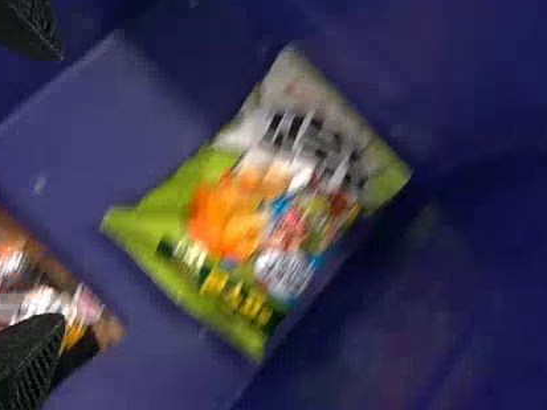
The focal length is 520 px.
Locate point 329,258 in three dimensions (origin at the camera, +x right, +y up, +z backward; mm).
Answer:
(48, -46, -451)

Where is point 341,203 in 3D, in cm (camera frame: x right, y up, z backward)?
(5.6, 0.2, -43.8)

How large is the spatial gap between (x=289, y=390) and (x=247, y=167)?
6.83 inches

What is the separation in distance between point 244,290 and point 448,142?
0.20 metres

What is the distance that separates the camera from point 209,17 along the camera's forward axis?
477 millimetres

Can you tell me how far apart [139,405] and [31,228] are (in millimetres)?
165

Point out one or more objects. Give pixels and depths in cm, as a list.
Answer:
- green bag (262, 216): 41.4 cm

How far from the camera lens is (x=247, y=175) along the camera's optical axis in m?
0.42

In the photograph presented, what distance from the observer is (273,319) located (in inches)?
16.43

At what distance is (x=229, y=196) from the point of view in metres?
0.41

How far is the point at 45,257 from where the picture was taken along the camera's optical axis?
38.8 cm

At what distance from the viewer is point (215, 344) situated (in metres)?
0.44

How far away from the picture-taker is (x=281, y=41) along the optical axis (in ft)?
1.51

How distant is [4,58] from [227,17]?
0.20 metres

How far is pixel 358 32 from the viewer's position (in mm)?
380
